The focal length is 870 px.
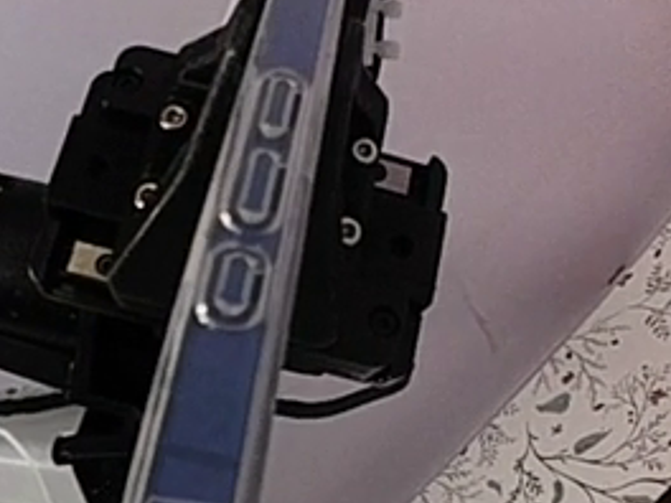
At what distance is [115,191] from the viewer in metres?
0.218

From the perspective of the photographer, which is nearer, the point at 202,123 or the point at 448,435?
the point at 202,123

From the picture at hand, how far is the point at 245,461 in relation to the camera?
2.85 inches

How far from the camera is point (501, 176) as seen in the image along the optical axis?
2.394 ft

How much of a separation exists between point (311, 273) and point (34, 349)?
155 millimetres

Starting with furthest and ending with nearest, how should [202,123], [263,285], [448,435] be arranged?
[448,435]
[202,123]
[263,285]

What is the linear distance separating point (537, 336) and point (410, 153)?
0.211 meters

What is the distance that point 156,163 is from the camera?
0.682ft

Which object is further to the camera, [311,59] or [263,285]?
[311,59]

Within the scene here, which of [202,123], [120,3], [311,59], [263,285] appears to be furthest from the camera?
[120,3]

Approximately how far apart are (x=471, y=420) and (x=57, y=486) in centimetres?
51.8

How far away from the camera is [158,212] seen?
174 mm

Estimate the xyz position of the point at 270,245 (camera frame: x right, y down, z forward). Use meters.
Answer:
(-0.007, -0.001, 0.088)

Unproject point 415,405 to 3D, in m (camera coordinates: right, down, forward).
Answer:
(0.072, 0.134, 0.755)

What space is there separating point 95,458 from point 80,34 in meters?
0.394

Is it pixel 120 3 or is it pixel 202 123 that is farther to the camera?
pixel 120 3

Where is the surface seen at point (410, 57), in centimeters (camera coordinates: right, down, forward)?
(6.2, -15.5, 68.3)

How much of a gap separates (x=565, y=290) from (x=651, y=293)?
0.389 feet

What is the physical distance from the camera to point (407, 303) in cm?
22.1

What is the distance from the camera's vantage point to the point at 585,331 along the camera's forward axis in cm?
69.1

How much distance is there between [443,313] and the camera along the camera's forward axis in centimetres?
74.5

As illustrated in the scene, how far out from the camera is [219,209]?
0.296 feet
